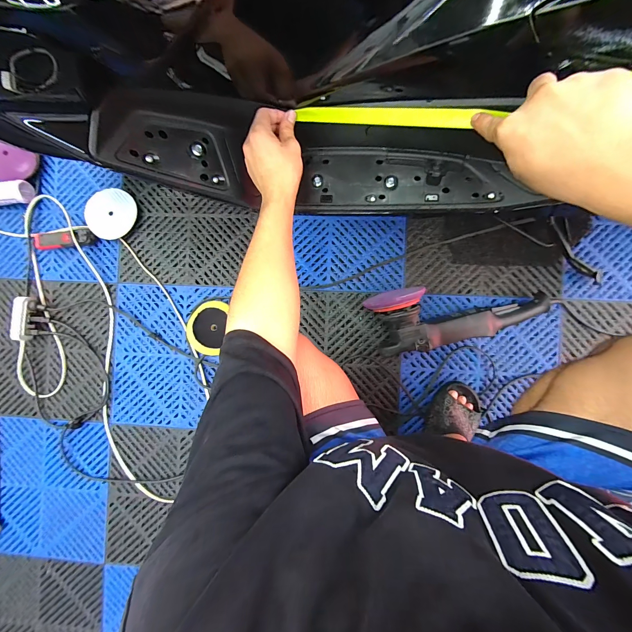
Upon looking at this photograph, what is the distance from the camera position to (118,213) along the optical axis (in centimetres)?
81.8

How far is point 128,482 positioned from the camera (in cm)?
83.0

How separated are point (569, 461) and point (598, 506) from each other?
0.747 ft

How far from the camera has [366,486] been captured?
0.812 feet

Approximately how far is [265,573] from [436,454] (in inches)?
9.60

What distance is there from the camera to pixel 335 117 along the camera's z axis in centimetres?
42.1

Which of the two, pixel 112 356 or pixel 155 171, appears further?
pixel 112 356

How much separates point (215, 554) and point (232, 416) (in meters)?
0.11

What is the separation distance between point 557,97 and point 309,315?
0.63 meters

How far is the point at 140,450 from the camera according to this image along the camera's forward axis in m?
0.83

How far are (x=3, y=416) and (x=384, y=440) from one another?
3.700 feet

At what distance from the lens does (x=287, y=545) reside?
18.7cm

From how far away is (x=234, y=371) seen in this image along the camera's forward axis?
29.5cm

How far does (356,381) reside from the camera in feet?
2.60

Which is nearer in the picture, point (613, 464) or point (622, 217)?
point (622, 217)

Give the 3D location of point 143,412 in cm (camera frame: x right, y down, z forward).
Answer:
(-49.3, 27.7, 82.5)

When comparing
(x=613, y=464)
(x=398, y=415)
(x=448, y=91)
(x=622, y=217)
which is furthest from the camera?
(x=398, y=415)

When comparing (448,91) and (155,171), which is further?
(448,91)

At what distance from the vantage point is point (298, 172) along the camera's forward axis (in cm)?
42.4

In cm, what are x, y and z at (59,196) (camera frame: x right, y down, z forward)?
(-73.9, -34.4, 83.2)

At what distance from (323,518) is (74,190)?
106.9cm

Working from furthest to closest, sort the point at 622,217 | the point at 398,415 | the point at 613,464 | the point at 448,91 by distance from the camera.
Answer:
the point at 398,415 > the point at 448,91 > the point at 613,464 > the point at 622,217

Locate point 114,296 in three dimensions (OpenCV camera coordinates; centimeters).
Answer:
(-57.7, -5.6, 82.6)
